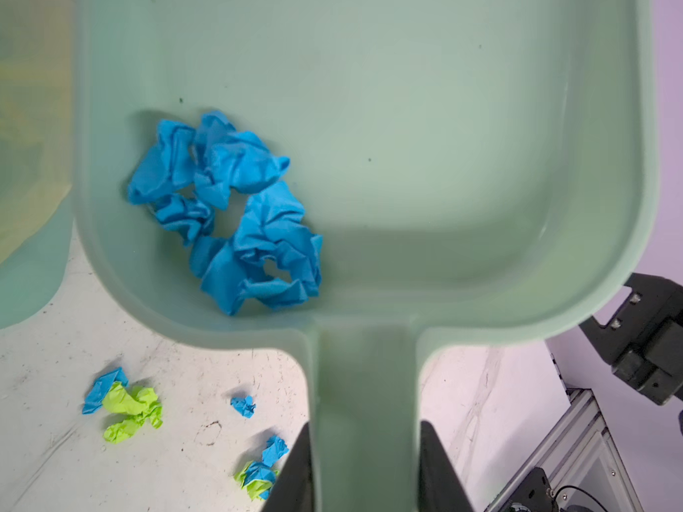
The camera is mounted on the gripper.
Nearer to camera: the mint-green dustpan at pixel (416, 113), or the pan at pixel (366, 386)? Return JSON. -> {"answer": "pan"}
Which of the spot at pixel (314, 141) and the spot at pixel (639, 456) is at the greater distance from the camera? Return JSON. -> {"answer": "spot at pixel (639, 456)"}
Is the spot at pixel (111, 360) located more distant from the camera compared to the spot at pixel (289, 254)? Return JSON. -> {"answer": true}
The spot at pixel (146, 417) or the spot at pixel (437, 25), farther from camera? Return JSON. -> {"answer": "spot at pixel (146, 417)"}
